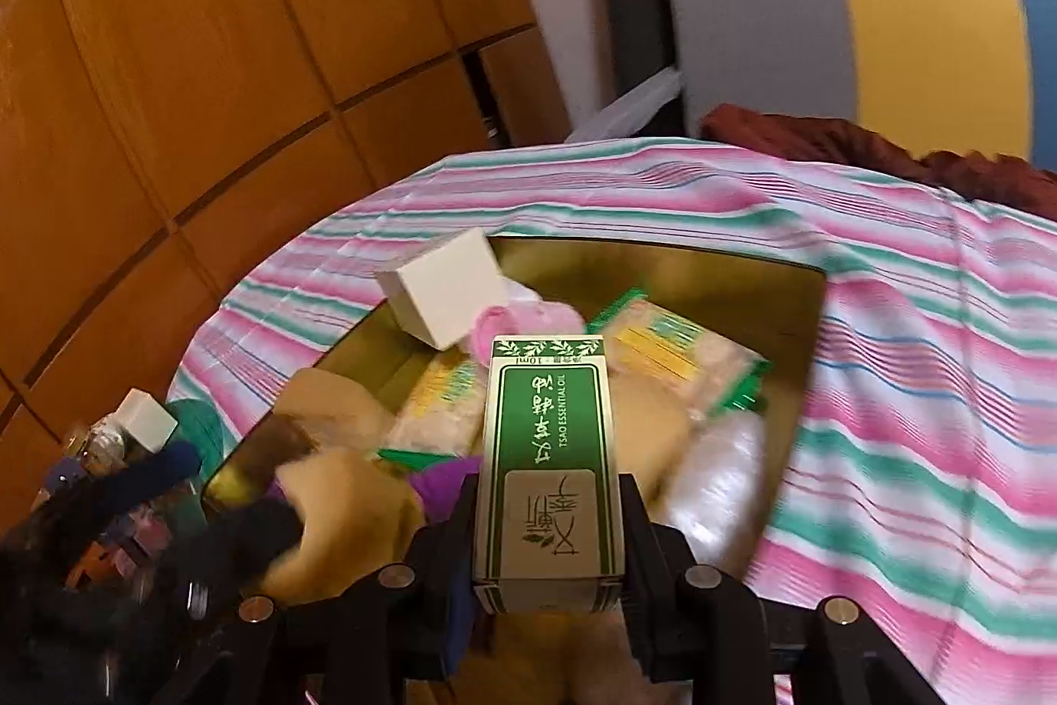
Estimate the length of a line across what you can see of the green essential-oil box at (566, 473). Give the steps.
Real size ~ 3.0 cm
Edge pixels: (480, 474), (616, 473)
Size in pixels = sqrt((616 - 480)**2 + (474 - 473)**2) = 136 px
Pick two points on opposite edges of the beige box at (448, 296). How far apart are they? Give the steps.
Real size ~ 5.4 cm
Edge pixels: (423, 244), (467, 333)
Size in pixels = sqrt((467 - 423)**2 + (333 - 244)**2) = 99 px
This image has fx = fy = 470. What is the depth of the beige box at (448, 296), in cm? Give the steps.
Distance from the camera = focal length * real size / size in pixels = 470 * 5.4 / 99 = 25.6 cm
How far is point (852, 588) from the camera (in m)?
0.14
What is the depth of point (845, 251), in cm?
25.8
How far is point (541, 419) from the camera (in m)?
0.11
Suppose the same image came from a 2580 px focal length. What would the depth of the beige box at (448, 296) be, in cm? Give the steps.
Distance from the camera = focal length * real size / size in pixels = 2580 * 5.4 / 99 = 140.7 cm
